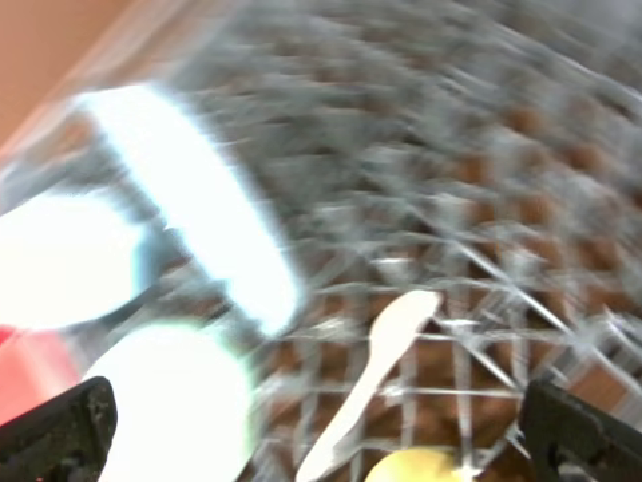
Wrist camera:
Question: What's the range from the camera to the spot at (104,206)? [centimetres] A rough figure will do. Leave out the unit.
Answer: 37

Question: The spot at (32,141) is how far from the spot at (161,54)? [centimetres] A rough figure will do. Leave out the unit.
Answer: 15

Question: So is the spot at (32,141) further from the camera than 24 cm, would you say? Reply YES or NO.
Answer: YES

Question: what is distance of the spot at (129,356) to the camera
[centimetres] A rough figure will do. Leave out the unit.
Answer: 27

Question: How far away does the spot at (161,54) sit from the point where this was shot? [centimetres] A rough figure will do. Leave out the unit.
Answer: 44

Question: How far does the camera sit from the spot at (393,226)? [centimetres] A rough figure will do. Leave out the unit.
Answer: 35

